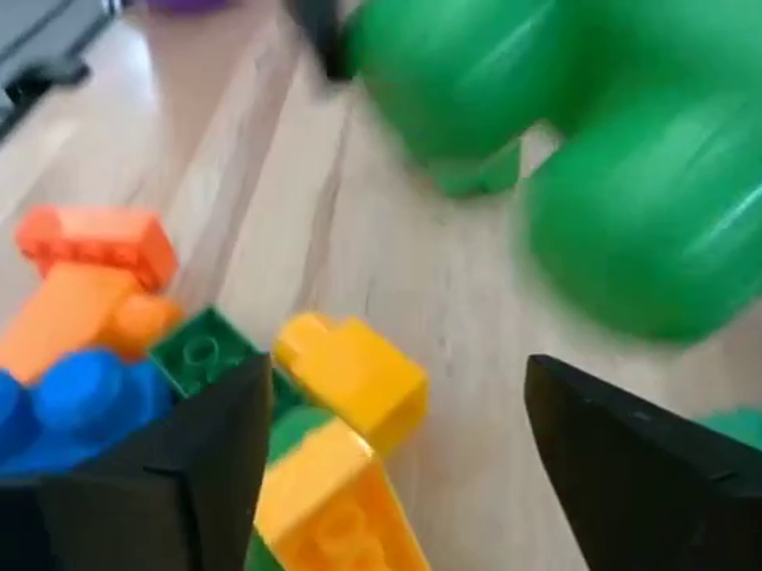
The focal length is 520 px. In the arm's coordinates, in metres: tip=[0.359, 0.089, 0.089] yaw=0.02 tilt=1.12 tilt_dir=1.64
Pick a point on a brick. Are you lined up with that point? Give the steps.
Brick: pixel (640, 143)
Where the gripper would land, going straight down: (406, 376)
Error right in the image ≈ 0.025 m
Error up in the image ≈ -0.014 m, ignoring height (the point only appears above the landing spot because of the viewpoint)
Image right, in the arm's axes = (cos(yaw), sin(yaw)) = (cos(0.02), sin(0.02)) = (1.000, 0.020)
Image up, in the arm's axes = (-sin(yaw), cos(yaw)) = (-0.020, 1.000)
Move = error right × image right + error up × image up = 0.025 × (1.000, 0.020) + (-0.014) × (-0.020, 1.000) = (0.025, -0.013) m
Goal = tip + move = (0.359, 0.089) + (0.025, -0.013) = (0.384, 0.076) m
Distance to move = √(0.025² + (-0.013)²) = 0.028 m
Lined up (within 0.02 m)? 0.028 ≥ 0.02, so no
